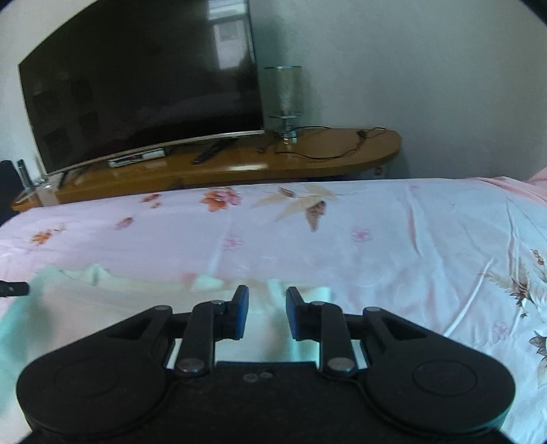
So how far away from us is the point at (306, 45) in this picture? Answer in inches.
around 31.2 inches
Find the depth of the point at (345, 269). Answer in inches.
around 10.0 inches
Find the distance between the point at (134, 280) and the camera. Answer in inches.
around 10.5 inches
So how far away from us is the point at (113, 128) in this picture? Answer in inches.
around 32.4 inches
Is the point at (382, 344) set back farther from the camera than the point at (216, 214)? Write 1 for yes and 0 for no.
0
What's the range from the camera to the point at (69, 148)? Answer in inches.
around 34.5 inches
